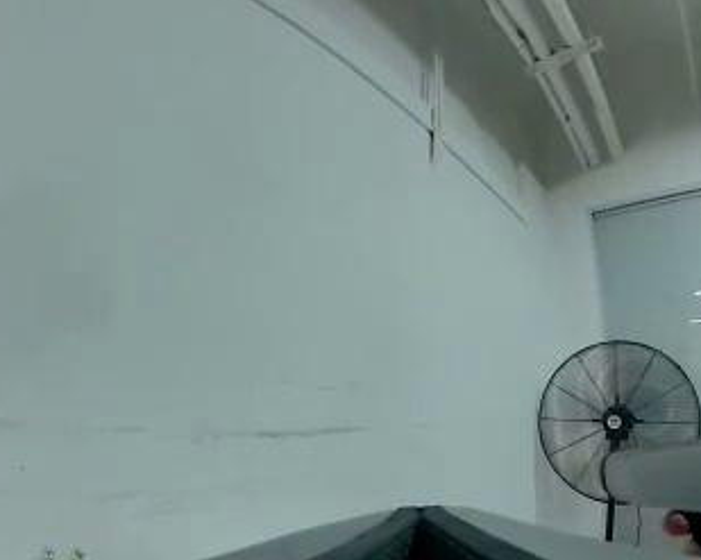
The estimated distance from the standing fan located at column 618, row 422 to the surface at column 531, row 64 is 1.79 metres.
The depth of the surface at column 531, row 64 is 1.43 metres.
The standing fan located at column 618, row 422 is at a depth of 1.21 metres.
